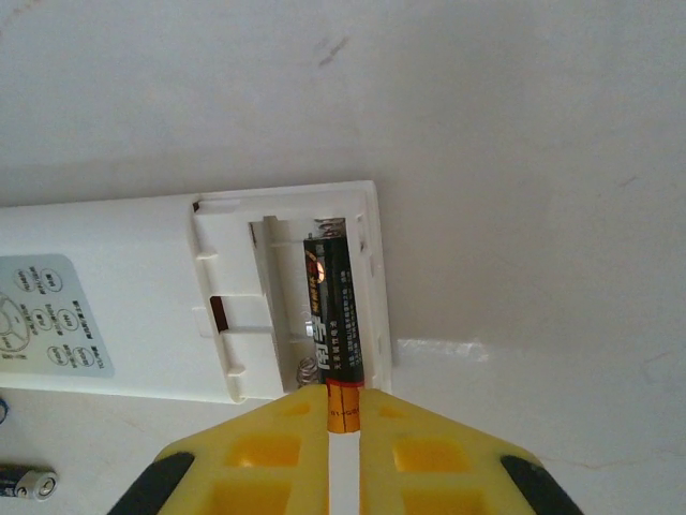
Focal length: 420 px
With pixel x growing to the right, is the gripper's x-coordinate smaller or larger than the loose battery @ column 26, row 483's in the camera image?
larger
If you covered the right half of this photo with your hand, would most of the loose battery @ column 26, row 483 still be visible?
yes
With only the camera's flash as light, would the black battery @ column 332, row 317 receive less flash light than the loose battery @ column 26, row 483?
no
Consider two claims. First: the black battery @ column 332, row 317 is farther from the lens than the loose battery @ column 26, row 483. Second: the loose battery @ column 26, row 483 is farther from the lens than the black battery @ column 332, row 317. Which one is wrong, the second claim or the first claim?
the first claim
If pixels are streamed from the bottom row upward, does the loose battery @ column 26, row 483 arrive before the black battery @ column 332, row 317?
yes
